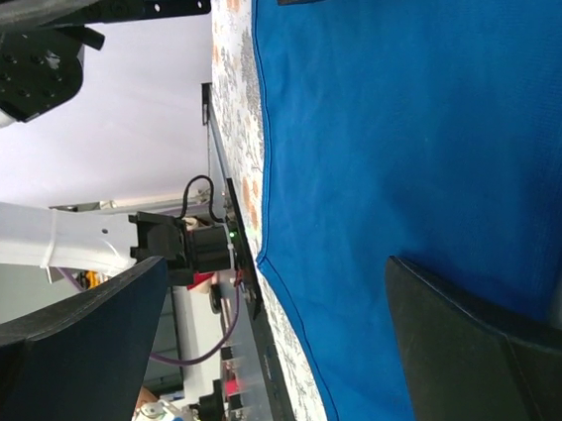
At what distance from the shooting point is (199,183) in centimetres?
88.8

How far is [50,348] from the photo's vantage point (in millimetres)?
73

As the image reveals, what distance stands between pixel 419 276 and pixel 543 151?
4.9 centimetres

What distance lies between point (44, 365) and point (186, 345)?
8.168 feet

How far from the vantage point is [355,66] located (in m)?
0.164

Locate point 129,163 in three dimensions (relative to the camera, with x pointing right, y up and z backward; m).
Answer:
(-0.303, 0.093, -0.777)

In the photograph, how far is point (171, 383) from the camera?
2238mm

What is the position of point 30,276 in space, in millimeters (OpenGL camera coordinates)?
(-1709, -452, -2614)

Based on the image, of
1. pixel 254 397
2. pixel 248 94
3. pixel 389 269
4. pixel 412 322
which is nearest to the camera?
pixel 412 322

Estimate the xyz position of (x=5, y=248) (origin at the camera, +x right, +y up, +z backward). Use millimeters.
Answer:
(-275, -38, -382)

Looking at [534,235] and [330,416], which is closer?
[534,235]

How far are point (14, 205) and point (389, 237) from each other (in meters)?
0.395

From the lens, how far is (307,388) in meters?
0.301

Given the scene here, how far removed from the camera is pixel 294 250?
283mm

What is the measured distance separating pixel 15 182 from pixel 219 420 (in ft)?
2.566

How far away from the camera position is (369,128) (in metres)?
0.159

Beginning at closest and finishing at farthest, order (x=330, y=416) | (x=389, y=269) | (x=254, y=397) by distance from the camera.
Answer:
(x=389, y=269) < (x=330, y=416) < (x=254, y=397)

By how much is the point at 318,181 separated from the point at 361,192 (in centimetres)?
5.0

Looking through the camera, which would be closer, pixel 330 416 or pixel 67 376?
pixel 67 376

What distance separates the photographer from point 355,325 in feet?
0.637

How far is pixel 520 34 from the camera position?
0.290ft

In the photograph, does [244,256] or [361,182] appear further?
[244,256]

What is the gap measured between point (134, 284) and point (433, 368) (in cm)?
8.7
